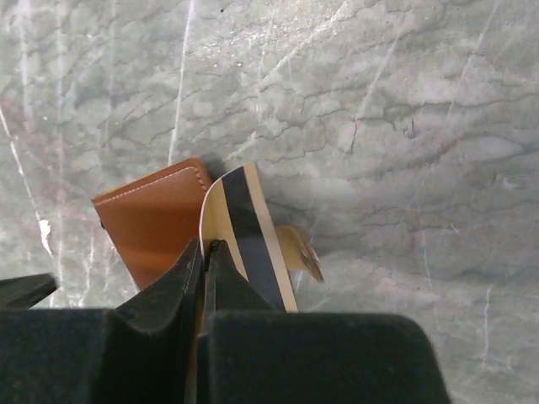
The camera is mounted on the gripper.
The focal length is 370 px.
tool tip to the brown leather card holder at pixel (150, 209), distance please approximately 4.4 centimetres
